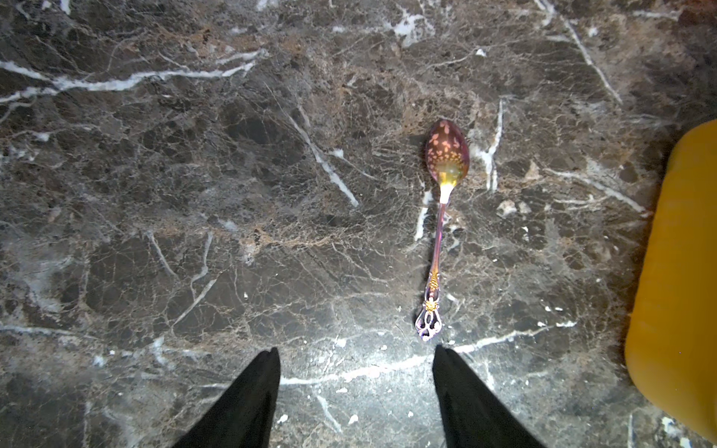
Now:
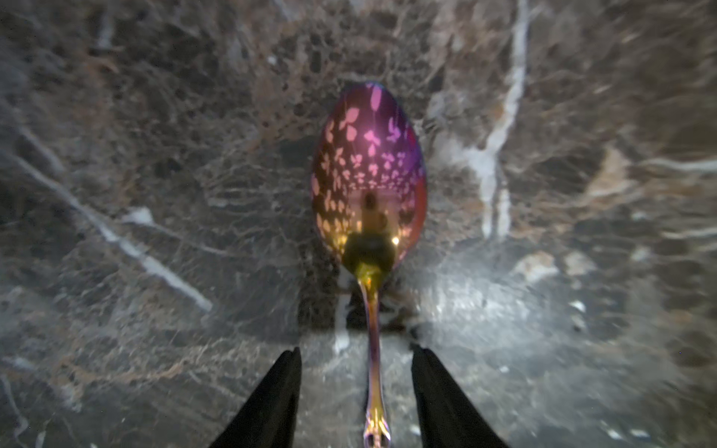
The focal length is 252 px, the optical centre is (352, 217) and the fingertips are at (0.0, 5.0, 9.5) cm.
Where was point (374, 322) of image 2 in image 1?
[441, 217]
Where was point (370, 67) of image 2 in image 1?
[449, 115]
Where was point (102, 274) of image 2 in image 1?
[305, 178]
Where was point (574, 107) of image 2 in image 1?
[518, 144]
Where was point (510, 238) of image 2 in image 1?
[497, 191]
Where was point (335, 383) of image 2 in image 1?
[411, 259]
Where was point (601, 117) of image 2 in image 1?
[527, 149]
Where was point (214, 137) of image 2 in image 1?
[383, 126]
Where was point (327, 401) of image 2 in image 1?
[405, 271]
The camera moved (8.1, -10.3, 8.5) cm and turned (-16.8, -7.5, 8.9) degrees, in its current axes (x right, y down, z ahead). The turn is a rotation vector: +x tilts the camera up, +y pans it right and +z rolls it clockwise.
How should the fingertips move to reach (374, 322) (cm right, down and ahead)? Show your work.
In image 1: (441, 217)
Lens distortion: small
Without the rotation = (441, 217) rotated by (16.8, 7.5, -8.9) degrees = (479, 120)
Disparity in y = 120 − 322 = -202 px
Pixels from centre = 120 − 217 = -97 px
Depth = (focal length × move down − pixels from centre × move ahead) ÷ disparity = (252 × (-10.3) − (-97) × 8.5) ÷ (-202) = (-2595.6 − (-824.5)) ÷ (-202) = -1771.1 ÷ (-202) = 8.8 cm
Right of the camera ≈ 0.8 cm
Down from the camera ≈ 3.4 cm
From the fingertips = (right, down, depth) − fingertips = (0.8, 3.4, 8.8) − (0.0, 5.0, 9.5) = (0.8, -1.6, -0.7) cm
If I closed now, would that point be between the fingertips? maybe
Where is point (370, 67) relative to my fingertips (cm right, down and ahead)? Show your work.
In image 1: (449, 115)
Lens distortion: small
Without the rotation = (449, 115) rotated by (16.8, 7.5, -8.9) degrees = (486, -20)
Disparity in x = 486 − 370 = 116 px
Pixels from centre = 486 − 352 = 134 px
Depth = (focal length × move right − pixels from centre × move ahead) ÷ disparity = (252 × 8.1 − 134 × 8.5) ÷ 116 = (2041.2 − 1139) ÷ 116 = 902.2 ÷ 116 = 7.8 cm
Right of the camera ≈ 0.6 cm
Down from the camera ≈ -4.4 cm
From the fingertips = (right, down, depth) − fingertips = (0.6, -4.4, 7.8) − (0.0, 5.0, 9.5) = (0.6, -9.4, -1.7) cm
If I closed now, would that point be between the fingertips? no
